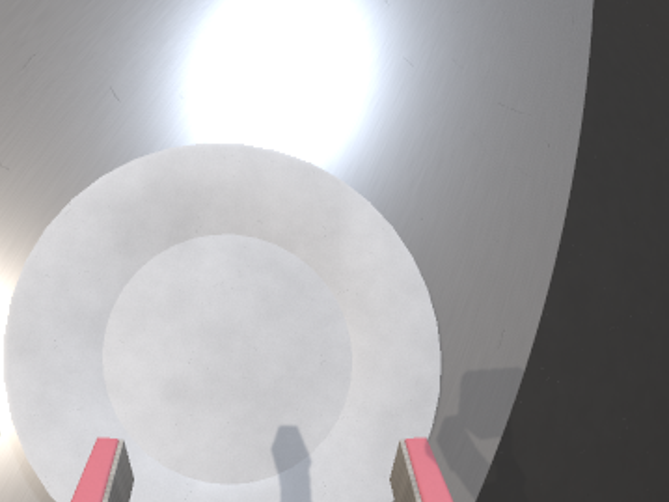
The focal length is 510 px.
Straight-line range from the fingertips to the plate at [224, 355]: 135 millimetres.
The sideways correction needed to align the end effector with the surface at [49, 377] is 100 millimetres left.
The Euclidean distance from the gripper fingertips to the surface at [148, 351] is 138 millimetres.
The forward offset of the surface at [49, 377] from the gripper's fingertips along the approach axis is 91 millimetres.
